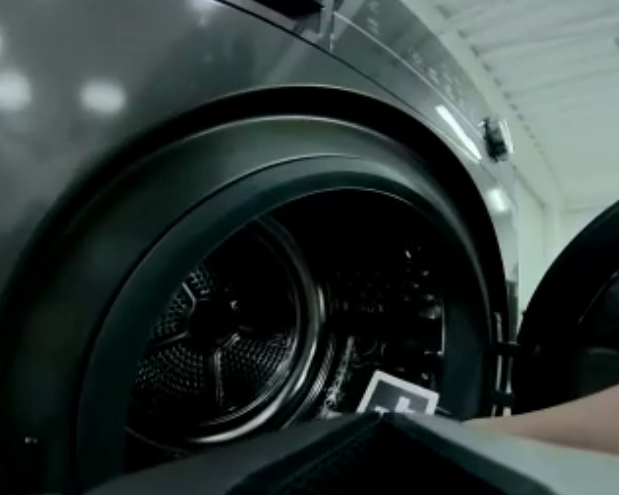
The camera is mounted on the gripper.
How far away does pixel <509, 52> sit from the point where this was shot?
185.9 centimeters.
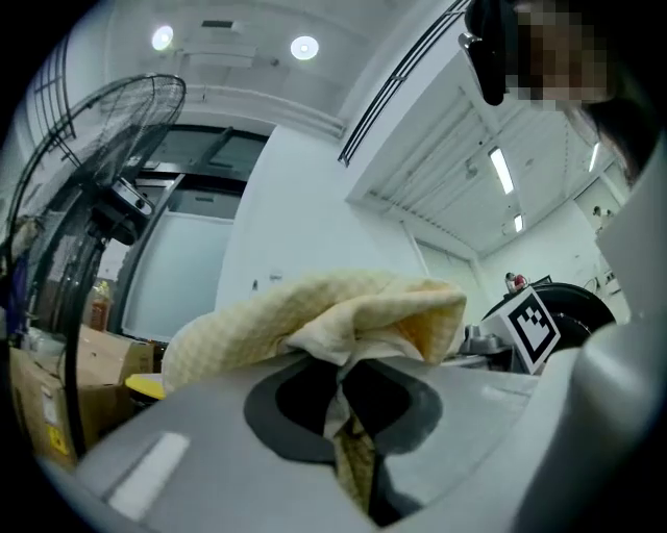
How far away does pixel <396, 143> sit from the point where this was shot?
133.4 centimeters.
